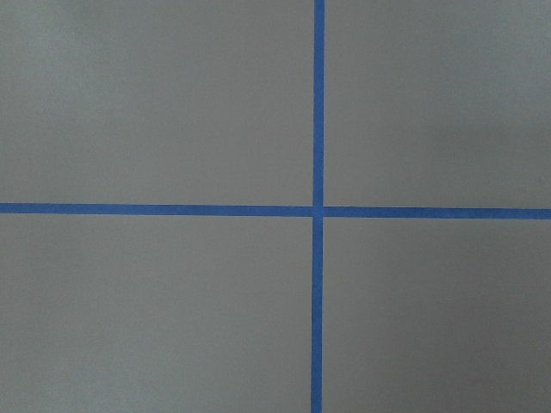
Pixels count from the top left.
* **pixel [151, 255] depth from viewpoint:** 0.381 metres
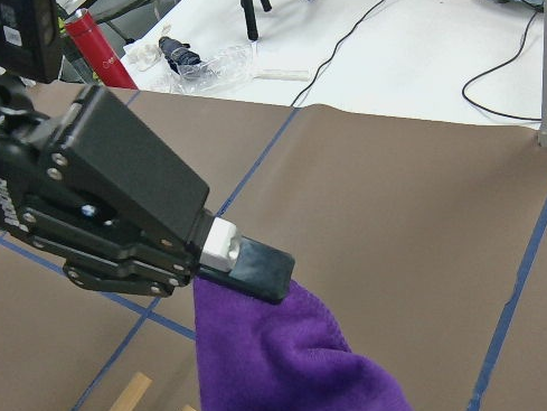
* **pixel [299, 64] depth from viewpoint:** 1.110 metres
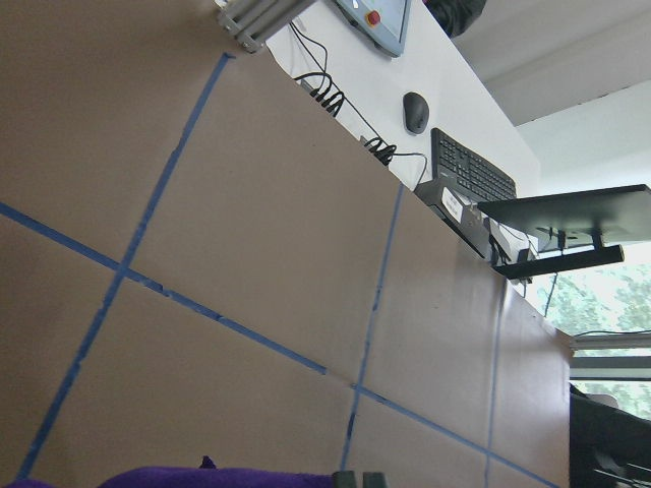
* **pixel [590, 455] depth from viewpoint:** 1.399 metres
